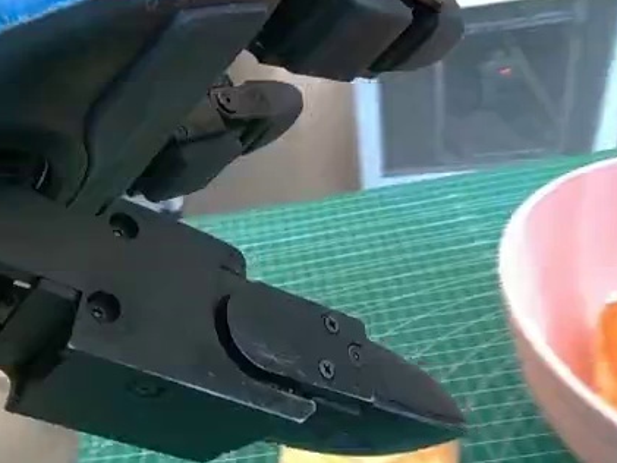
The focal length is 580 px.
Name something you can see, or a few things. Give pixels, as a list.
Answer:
- bowl (554,358)

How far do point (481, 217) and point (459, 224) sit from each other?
1.8cm

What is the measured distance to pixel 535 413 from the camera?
293 mm

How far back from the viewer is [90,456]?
0.959 ft

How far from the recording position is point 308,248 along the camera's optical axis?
1.340 ft

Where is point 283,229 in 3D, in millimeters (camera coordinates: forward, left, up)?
(429, 19, 2)

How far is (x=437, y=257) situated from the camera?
0.391m

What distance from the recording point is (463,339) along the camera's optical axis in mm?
335

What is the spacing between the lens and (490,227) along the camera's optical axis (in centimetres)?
40.9

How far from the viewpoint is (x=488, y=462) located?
27.6 centimetres

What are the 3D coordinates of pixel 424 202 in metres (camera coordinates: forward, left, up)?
(0.438, -0.085, 0.021)

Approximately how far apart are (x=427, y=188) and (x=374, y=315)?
139 mm

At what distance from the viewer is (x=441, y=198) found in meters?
0.440
